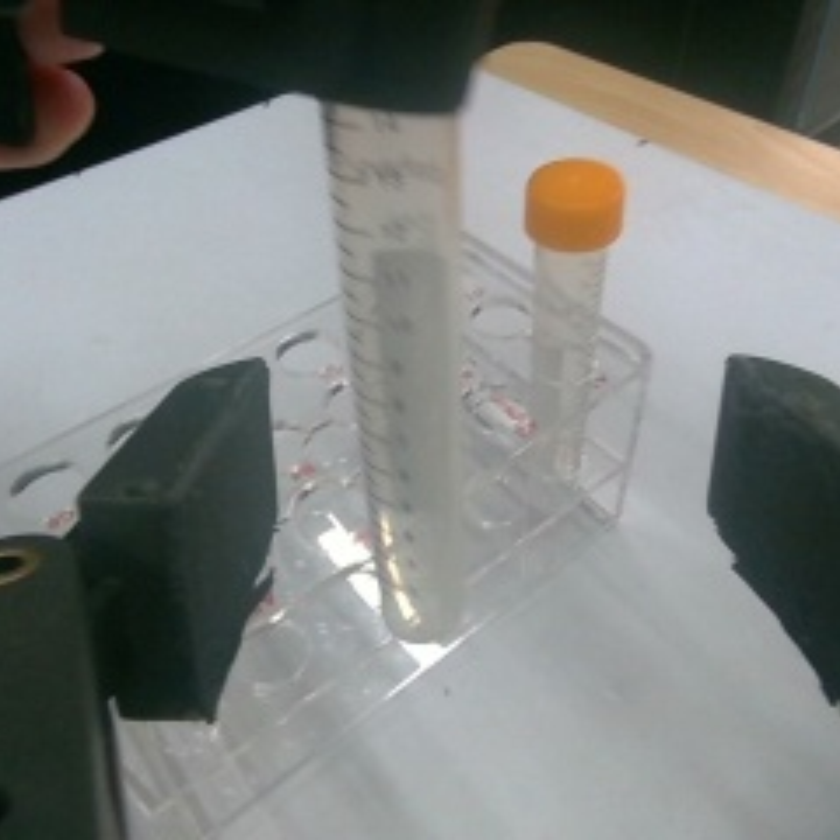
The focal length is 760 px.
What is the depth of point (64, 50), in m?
0.116
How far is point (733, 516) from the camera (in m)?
0.096
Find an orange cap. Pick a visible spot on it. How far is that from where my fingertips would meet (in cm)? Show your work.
Where the fingertips would meet: pixel (500, 464), depth: about 11.2 cm
Orange cap: pixel (579, 187), depth: about 15.9 cm
Ahead = object depth - fingertip depth = 15.9 - 11.2 = 4.7 cm
Right of the fingertips: about 2.0 cm
Down from the fingertips: about -5.5 cm
Straight-line distance = sqrt(ahead^2 + right^2 + down^2) = sqrt(4.7^2 + 2.0^2 + (-5.5)^2) = 7.5 cm
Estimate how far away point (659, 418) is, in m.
0.277
